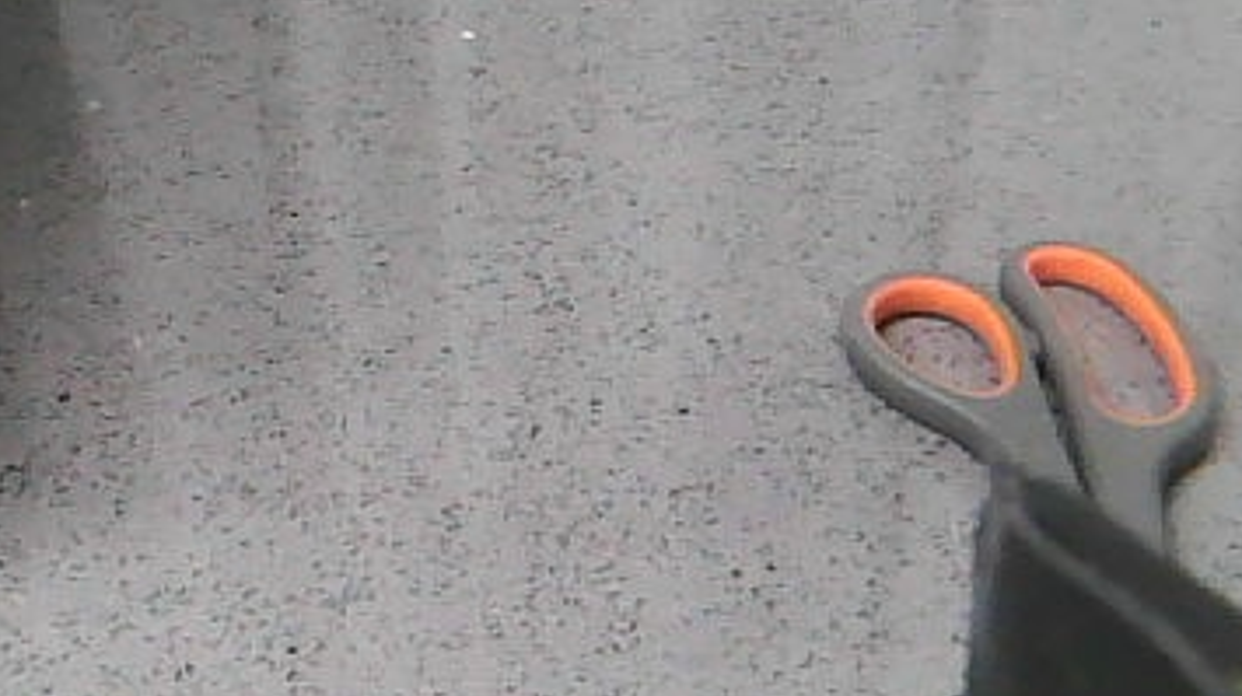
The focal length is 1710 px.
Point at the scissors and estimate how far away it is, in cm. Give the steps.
Pixel: (1100, 449)
Edges: (882, 276), (1208, 439)
Size in pixels = √((1208 − 882)² + (439 − 276)²) = 364 px
Real size ≈ 7.9 cm
Distance from the camera = focal length × real size ÷ size in pixels = 1710 × 7.9 ÷ 364 = 37.1 cm
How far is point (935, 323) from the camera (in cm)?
41.8
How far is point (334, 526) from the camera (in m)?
0.372
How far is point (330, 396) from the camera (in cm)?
40.6
